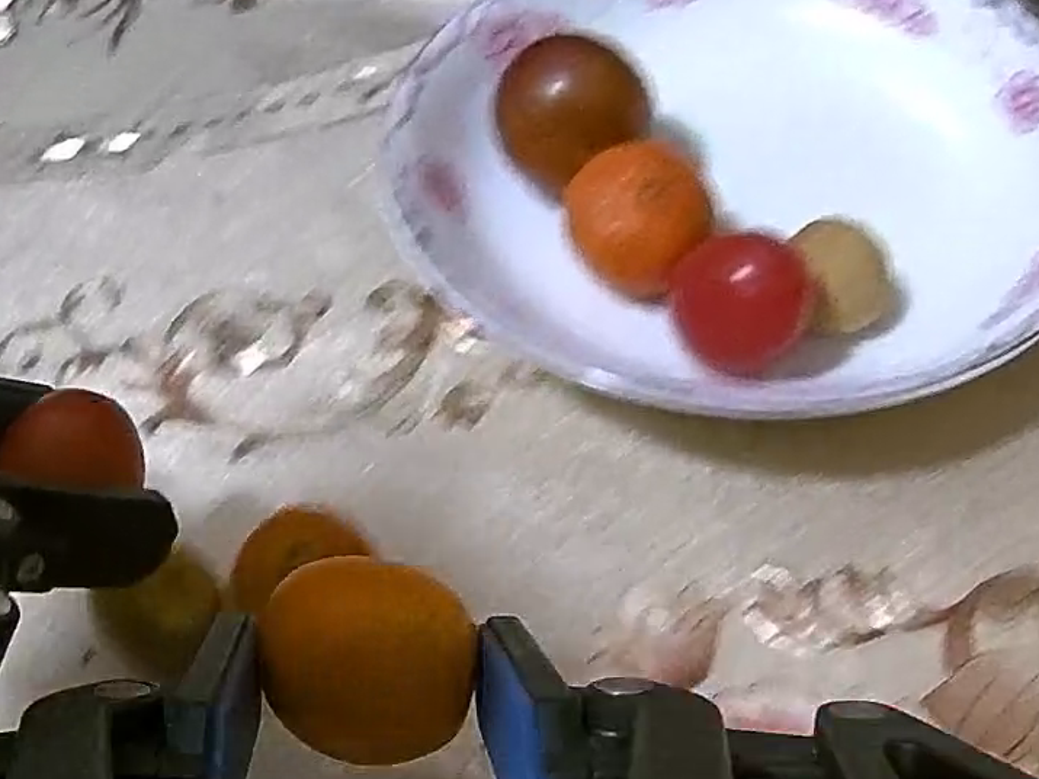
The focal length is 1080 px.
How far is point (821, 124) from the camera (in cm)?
26.4
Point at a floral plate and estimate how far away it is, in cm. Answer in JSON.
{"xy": [833, 74], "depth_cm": 27.2}
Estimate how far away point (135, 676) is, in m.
0.22
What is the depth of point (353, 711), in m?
0.13
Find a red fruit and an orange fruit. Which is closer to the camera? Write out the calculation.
Red fruit: at (744, 291), depth: about 20.1 cm
Orange fruit: at (365, 651), depth: about 12.9 cm
Comparison: 12.9 < 20.1
Closer: orange fruit
